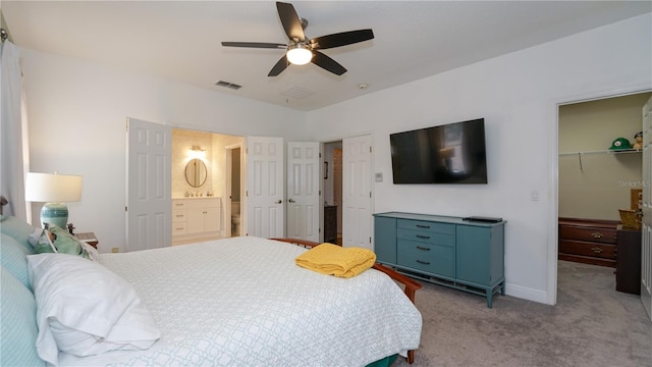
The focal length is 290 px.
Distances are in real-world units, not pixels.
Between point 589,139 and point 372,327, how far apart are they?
512 cm

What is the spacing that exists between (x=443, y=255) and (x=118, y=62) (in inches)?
173

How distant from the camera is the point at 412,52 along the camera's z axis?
315 cm

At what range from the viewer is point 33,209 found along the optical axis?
3133mm

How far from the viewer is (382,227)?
12.5 ft

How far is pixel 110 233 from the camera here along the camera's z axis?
3.61m

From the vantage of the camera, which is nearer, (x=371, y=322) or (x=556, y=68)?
(x=371, y=322)

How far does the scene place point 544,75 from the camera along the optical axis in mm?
2982

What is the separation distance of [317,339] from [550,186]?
2.90 metres

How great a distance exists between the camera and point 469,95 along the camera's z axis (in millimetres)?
3514

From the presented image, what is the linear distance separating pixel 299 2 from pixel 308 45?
1.09 feet

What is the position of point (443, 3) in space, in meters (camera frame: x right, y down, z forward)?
(0.93, -1.43, 2.30)

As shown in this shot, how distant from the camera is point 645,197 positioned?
2.82 m

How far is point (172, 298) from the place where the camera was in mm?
1429

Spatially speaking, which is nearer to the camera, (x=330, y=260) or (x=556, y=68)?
(x=330, y=260)

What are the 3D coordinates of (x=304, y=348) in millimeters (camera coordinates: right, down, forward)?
(-97, 728, 1280)

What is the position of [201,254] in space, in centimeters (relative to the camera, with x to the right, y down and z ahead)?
(-96, 55, 224)

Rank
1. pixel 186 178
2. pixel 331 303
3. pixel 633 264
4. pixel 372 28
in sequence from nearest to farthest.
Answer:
pixel 331 303 < pixel 372 28 < pixel 633 264 < pixel 186 178

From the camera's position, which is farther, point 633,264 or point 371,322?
point 633,264

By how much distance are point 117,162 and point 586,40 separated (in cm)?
532

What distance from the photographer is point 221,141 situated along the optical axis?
666 centimetres

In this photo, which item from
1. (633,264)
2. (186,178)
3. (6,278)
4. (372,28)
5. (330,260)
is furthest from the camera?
(186,178)

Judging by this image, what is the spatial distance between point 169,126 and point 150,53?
107cm
